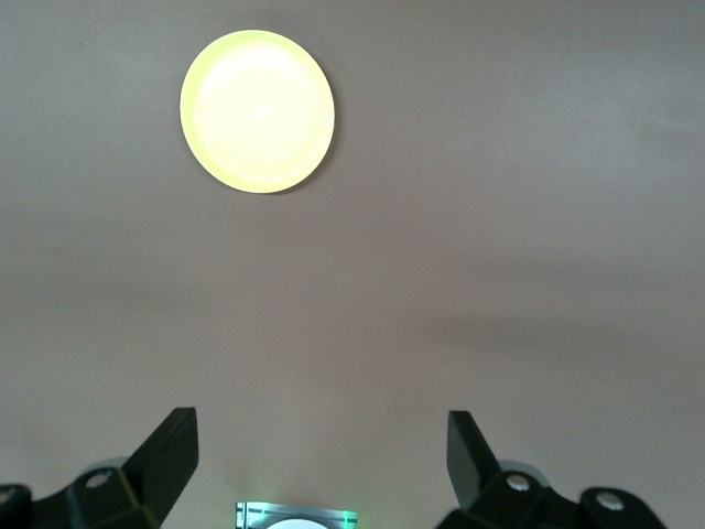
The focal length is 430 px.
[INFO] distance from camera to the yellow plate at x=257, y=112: 20 inches.
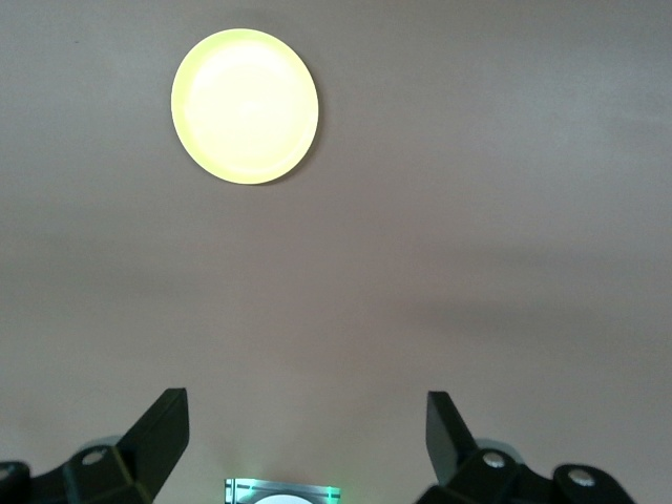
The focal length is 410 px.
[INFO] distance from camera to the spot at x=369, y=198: 22 inches.
